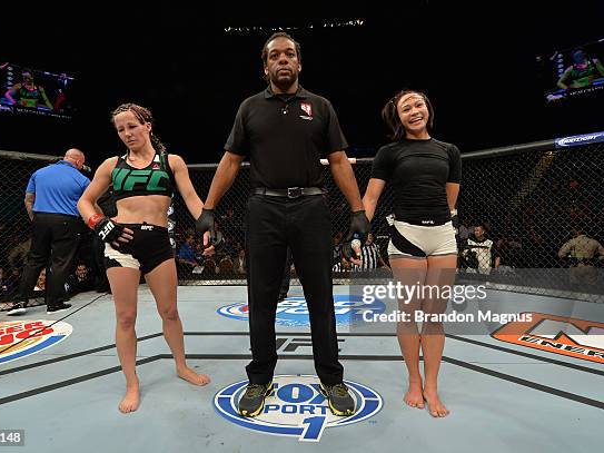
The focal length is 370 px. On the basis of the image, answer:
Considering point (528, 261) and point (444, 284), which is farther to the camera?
point (528, 261)

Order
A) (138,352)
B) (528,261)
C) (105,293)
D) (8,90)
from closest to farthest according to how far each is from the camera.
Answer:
(138,352)
(105,293)
(528,261)
(8,90)

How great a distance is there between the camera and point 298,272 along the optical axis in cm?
183

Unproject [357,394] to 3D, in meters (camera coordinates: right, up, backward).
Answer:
(0.29, -0.87, -1.94)

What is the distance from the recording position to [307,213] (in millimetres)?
1748

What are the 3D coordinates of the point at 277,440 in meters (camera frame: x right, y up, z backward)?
(-0.10, -0.87, -1.52)

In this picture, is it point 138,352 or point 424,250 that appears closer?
point 424,250

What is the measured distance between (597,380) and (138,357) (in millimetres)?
2744

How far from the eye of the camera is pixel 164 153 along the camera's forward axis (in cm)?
207

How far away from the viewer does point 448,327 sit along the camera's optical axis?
3.10 m

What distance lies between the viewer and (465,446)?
1.47 m

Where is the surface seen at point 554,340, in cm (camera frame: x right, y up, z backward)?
(181, -81, -274)

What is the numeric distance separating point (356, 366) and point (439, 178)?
49.0 inches

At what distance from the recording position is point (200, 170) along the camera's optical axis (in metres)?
4.97

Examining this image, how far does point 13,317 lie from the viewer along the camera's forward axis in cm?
351

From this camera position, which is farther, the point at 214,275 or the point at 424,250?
the point at 214,275

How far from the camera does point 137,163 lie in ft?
6.47

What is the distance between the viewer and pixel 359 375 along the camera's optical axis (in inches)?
86.1

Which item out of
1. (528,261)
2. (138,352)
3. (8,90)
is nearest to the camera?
(138,352)

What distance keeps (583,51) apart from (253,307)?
10.2 metres

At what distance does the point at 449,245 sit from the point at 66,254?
375 cm

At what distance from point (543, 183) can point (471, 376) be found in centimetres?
636

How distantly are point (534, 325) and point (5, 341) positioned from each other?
4192 mm
